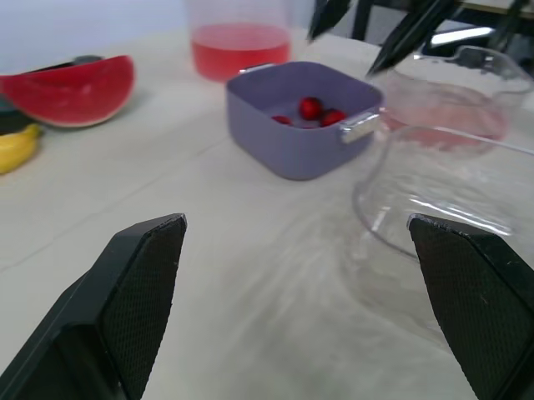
Q1. How about the red cherry near (310, 108), does it exceed 20 millimeters across?
A1. yes

